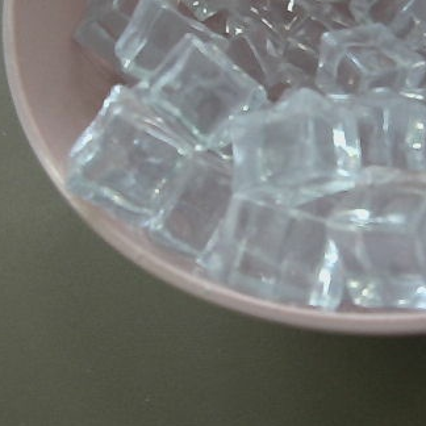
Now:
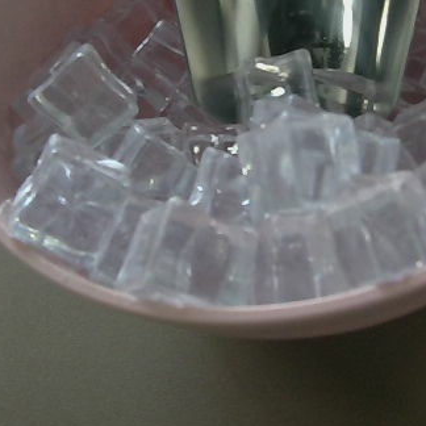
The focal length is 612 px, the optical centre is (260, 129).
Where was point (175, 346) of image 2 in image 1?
hidden
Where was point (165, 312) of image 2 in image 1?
moved
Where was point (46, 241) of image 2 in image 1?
moved
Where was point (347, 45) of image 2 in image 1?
moved
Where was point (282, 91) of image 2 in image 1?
moved
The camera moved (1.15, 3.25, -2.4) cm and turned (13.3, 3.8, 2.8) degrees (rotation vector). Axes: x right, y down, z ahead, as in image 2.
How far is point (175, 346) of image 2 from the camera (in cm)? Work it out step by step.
In image 1: hidden, so can't triangulate
Estimated depth ~ 22.3 cm
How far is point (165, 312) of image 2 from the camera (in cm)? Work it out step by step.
In image 1: it moved, so can't triangulate
Estimated depth ~ 12.5 cm
